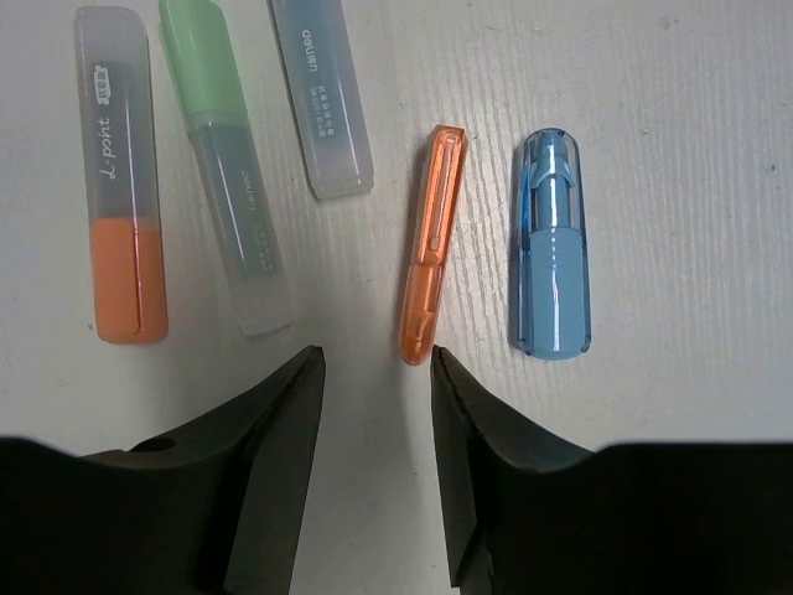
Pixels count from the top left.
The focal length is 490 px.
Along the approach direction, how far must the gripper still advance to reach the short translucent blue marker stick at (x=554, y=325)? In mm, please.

25

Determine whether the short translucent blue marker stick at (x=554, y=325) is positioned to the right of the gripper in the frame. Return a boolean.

true

